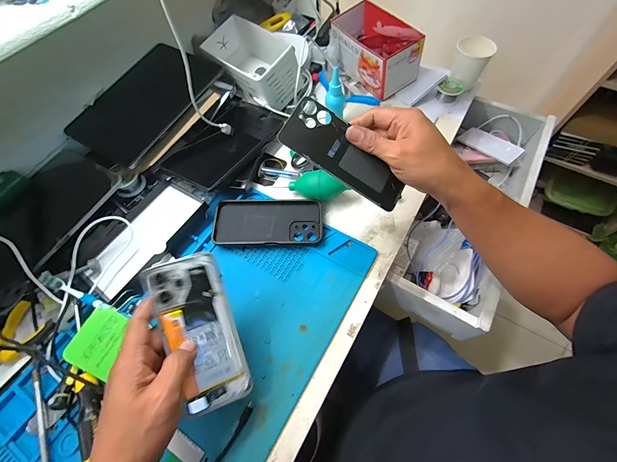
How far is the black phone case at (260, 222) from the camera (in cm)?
46.4
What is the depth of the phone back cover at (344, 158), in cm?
34.7
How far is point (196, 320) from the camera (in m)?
0.32
